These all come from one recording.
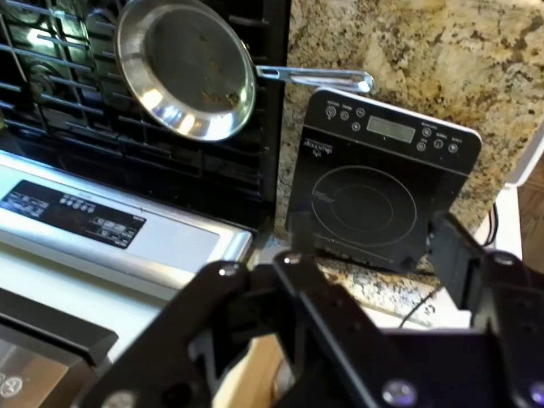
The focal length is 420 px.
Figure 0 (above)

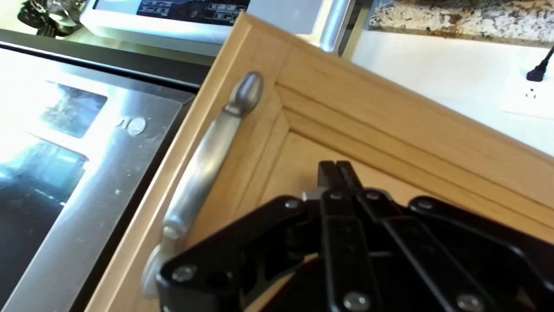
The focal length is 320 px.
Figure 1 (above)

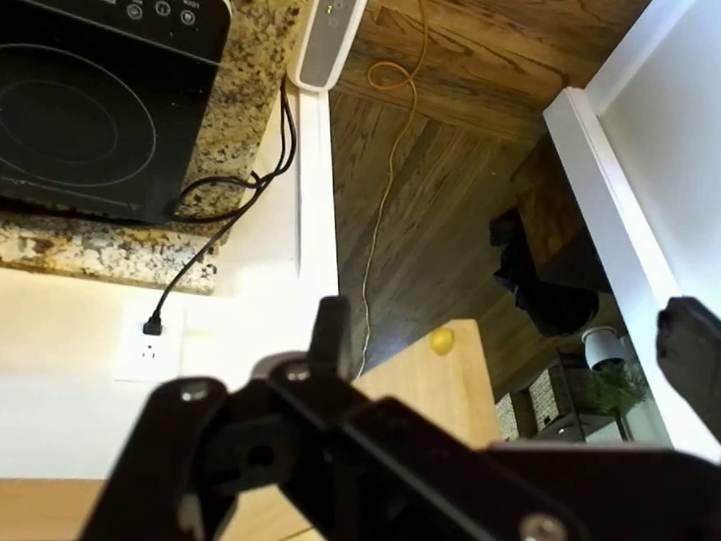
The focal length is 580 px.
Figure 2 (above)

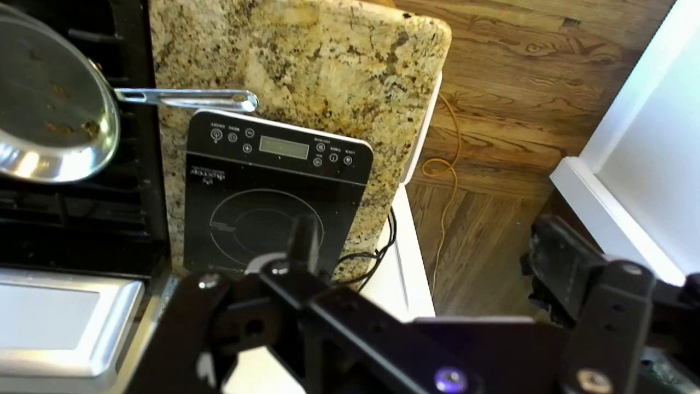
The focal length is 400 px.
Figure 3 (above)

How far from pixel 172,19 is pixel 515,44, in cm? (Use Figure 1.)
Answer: approx. 75.1 cm
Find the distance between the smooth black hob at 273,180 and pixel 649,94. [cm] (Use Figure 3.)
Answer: approx. 164.0 cm
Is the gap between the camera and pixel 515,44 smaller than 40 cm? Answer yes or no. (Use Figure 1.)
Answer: no
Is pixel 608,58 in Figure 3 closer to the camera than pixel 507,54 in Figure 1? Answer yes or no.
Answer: no
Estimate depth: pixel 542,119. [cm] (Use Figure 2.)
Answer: approx. 204.7 cm
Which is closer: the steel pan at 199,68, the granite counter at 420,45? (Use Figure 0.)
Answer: the granite counter
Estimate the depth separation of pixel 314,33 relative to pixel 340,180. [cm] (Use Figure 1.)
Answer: approx. 46.9 cm
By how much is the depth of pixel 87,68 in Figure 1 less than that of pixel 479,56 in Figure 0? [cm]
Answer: 24.2 cm
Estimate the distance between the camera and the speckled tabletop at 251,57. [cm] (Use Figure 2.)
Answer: approx. 70.9 cm
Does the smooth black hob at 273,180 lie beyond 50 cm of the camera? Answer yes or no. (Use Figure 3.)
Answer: yes
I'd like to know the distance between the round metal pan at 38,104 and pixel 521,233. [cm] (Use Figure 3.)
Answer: approx. 219.7 cm
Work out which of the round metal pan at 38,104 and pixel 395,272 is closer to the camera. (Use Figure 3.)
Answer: the round metal pan at 38,104
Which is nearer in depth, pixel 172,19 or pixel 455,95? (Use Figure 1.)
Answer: pixel 455,95
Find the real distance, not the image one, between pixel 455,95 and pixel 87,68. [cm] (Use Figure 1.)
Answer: approx. 62.7 cm
